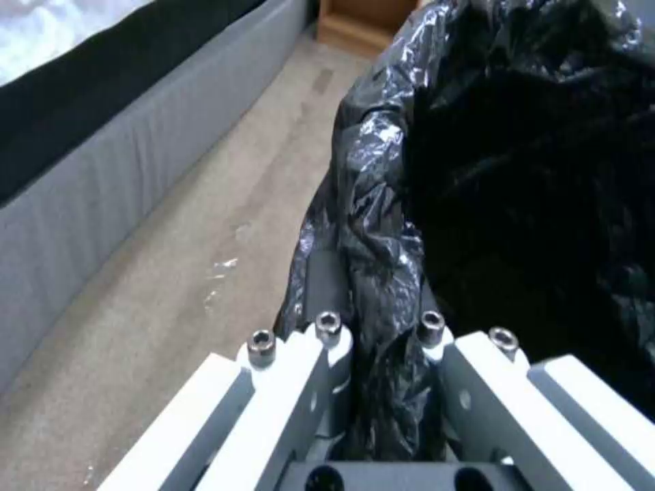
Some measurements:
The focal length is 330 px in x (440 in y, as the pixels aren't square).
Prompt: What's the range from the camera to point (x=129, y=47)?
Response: The range from the camera to point (x=129, y=47) is 502 mm.

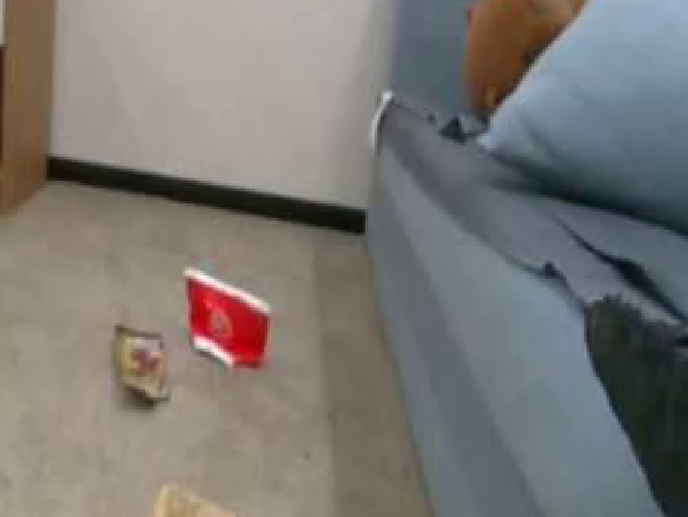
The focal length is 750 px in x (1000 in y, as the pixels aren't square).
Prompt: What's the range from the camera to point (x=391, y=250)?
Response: The range from the camera to point (x=391, y=250) is 1353 mm.

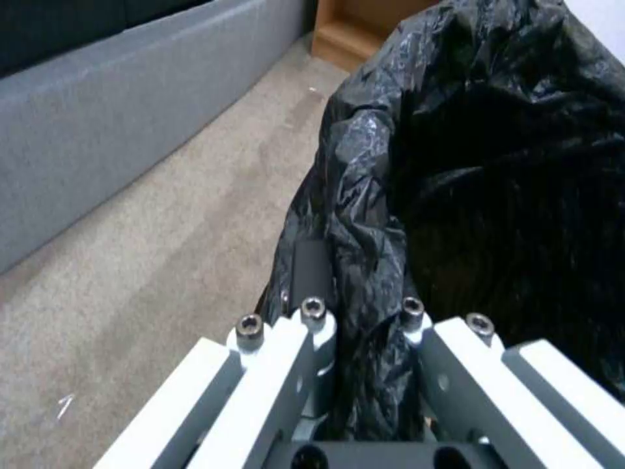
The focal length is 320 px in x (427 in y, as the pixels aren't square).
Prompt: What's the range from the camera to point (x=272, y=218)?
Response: The range from the camera to point (x=272, y=218) is 607 mm.

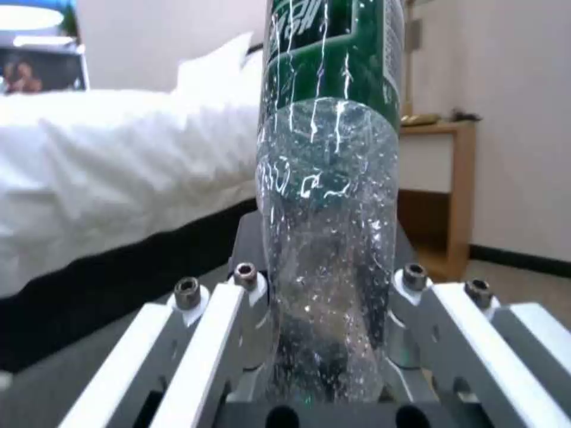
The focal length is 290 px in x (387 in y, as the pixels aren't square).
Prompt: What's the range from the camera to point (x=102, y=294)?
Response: The range from the camera to point (x=102, y=294) is 620 mm.

